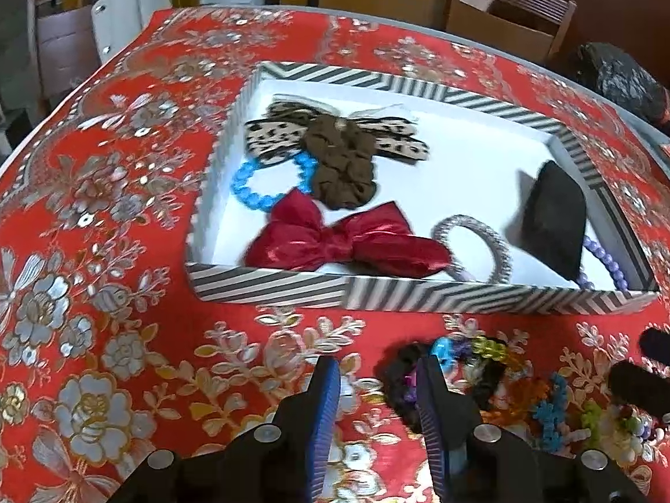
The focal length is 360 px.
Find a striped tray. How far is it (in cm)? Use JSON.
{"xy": [212, 281], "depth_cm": 15.8}
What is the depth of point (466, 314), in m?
0.213
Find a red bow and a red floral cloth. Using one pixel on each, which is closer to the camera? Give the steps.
Red bow: at (377, 236), depth ≈ 19.8 cm
Red floral cloth: at (126, 344), depth ≈ 15.3 cm
Comparison: 15.3 < 19.8
Closer to the camera: red floral cloth
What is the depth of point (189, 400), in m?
0.149
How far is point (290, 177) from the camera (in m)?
0.241
